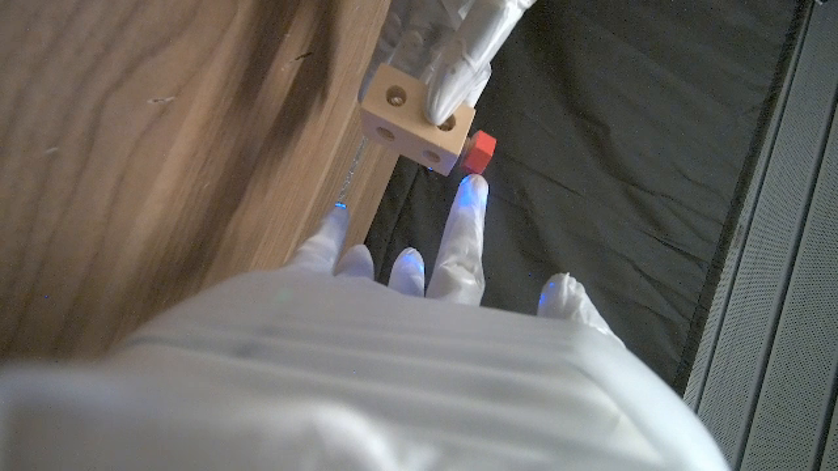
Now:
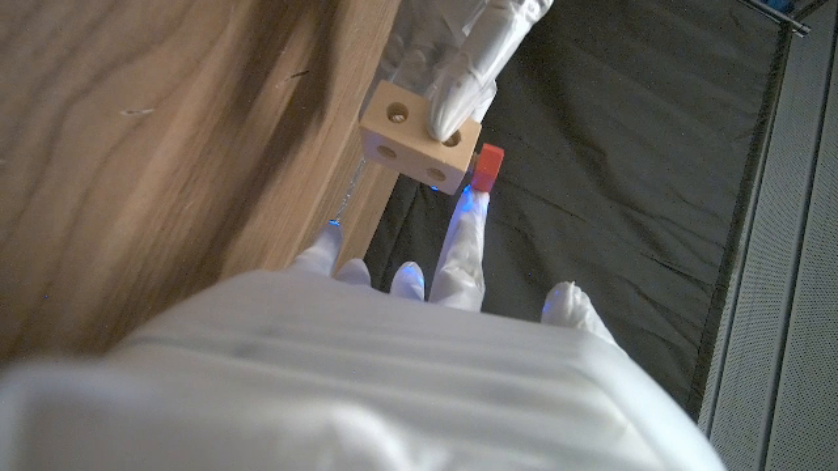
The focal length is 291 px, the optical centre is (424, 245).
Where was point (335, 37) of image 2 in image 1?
[337, 16]
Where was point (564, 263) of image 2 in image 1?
[564, 240]
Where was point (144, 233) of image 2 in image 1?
[170, 210]
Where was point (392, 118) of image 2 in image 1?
[391, 100]
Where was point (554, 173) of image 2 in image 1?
[556, 149]
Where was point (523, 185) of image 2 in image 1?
[524, 161]
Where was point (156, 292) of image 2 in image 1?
[181, 264]
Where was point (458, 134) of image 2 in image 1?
[453, 118]
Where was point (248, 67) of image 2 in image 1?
[255, 52]
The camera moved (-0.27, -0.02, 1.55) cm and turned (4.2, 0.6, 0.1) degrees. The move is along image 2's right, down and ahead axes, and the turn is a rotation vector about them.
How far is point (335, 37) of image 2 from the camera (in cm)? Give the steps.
Same point in image 1: (337, 16)
Lens distortion: small, but non-square pixels can throw off triangulation
Depth by eye: about 23.9 cm
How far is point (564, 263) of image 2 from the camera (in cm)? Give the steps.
Same point in image 1: (564, 240)
Lens distortion: small
With the camera's turn undone = (564, 240) rotated by (-4.2, -0.6, -0.1) degrees = (560, 261)
Shift in x = 560 - 564 = -4 px, too small to triangulate
Depth by eye: about 67.3 cm
